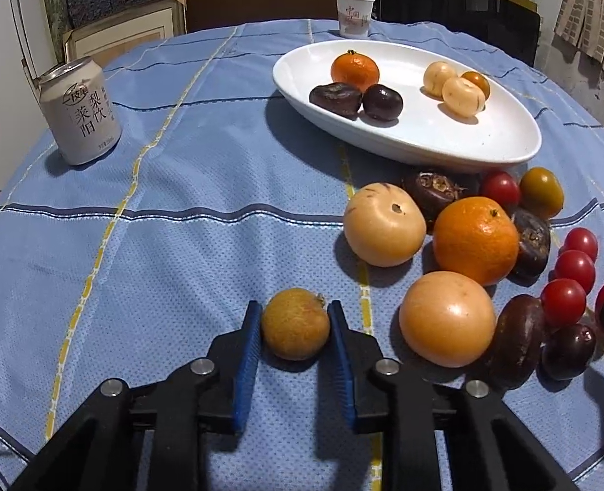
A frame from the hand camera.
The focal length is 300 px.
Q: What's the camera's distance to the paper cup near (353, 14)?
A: The camera sees the paper cup near (353, 14) at a depth of 16.1 inches.
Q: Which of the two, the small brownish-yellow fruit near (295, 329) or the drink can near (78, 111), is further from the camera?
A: Depth comparison of the small brownish-yellow fruit near (295, 329) and the drink can near (78, 111): the farther is the drink can.
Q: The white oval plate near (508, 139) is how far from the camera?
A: The white oval plate near (508, 139) lies at roughly 8.6 inches from the camera.
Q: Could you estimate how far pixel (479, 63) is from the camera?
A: The picture puts pixel (479, 63) at a depth of 16.5 inches.
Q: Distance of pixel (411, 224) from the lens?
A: Seen from the camera, pixel (411, 224) lies at a depth of 5.2 inches.
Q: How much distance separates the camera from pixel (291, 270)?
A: Pixel (291, 270) appears at a camera distance of 5.8 inches.
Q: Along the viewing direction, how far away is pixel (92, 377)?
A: The camera is separated from pixel (92, 377) by 4.2 inches.
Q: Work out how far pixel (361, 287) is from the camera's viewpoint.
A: From the lens, pixel (361, 287) is about 5.6 inches away.
